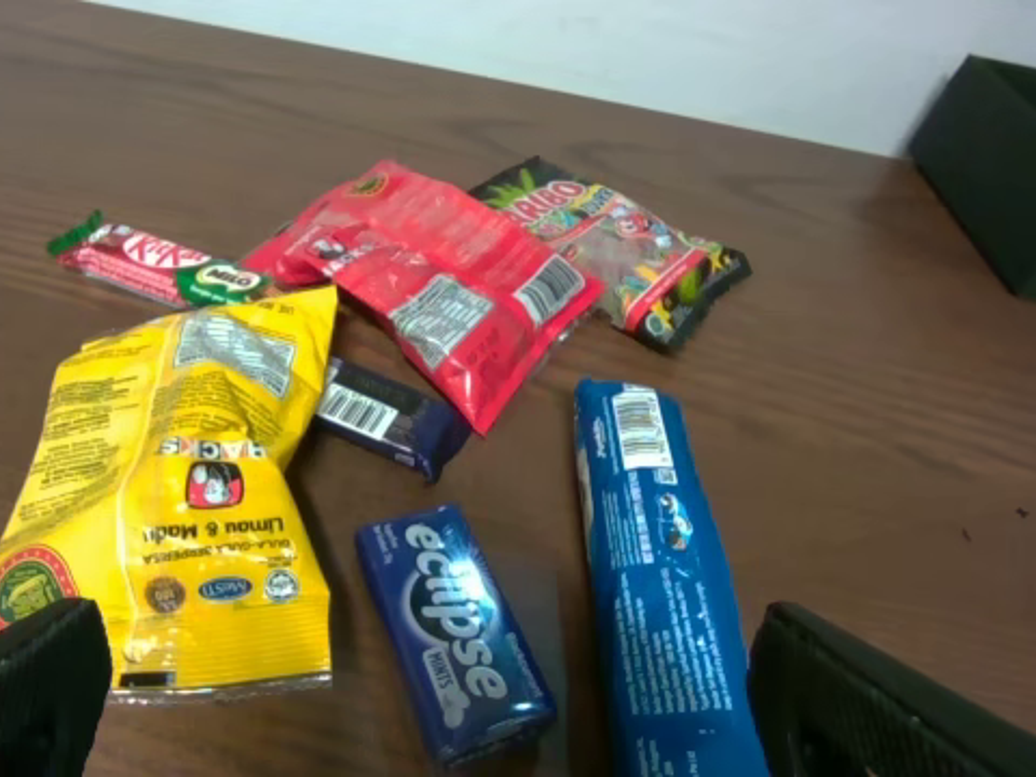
After a 180-degree roll of the camera about its lens axis, is the red packet at (473, 292) pictured to the left or right of the small blue packet at (670, 635)? right
In top-left-origin pixel coordinates, is the y of the red packet at (473, 292) minus the y of the small blue packet at (670, 635) positive or negative? negative
With x set to the red packet at (473, 292)'s center column, would img[:, :x] contain the small blue packet at (670, 635)'s center? no
Suppose a radar at the camera lens pinged once. Would the echo off the red packet at (473, 292) arrive after the echo off the small blue packet at (670, 635)? yes
